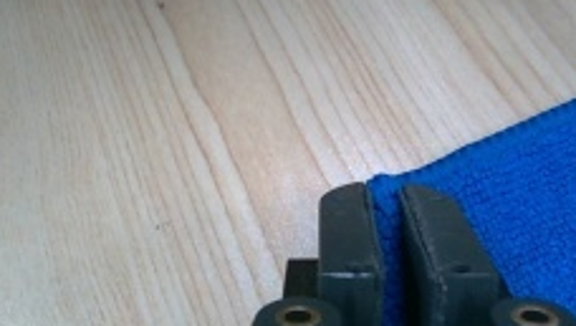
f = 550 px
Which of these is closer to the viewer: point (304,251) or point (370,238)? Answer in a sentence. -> For point (304,251) versus point (370,238), closer to the camera is point (370,238).
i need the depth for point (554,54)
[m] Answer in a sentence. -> In this image, the depth of point (554,54) is roughly 0.139 m.
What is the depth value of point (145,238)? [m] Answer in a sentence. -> Point (145,238) is at a depth of 0.123 m.
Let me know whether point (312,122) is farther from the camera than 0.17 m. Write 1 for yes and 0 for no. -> 0
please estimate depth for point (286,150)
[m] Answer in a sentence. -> The distance between the lens and point (286,150) is 0.131 m.
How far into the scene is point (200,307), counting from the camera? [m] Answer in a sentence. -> The camera is separated from point (200,307) by 0.114 m.
